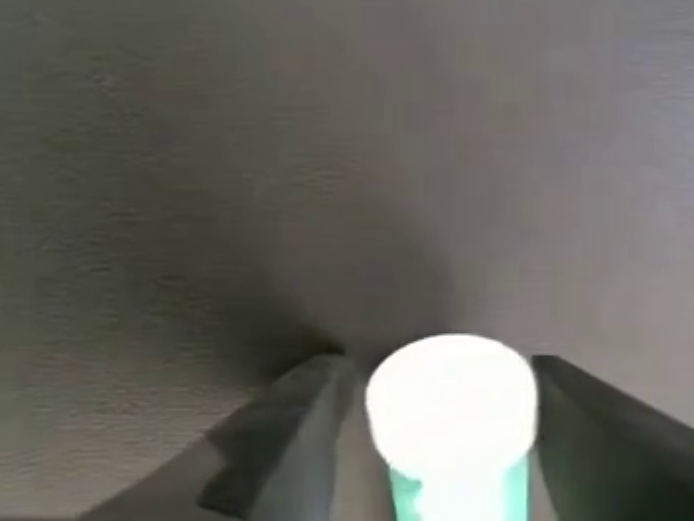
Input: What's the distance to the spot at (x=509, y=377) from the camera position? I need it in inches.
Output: Around 3.7 in.
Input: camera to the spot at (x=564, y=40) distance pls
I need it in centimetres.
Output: Around 9.2 cm.
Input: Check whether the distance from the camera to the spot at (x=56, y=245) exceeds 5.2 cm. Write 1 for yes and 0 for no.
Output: 1
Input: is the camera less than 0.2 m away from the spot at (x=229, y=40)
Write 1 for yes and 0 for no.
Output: 1
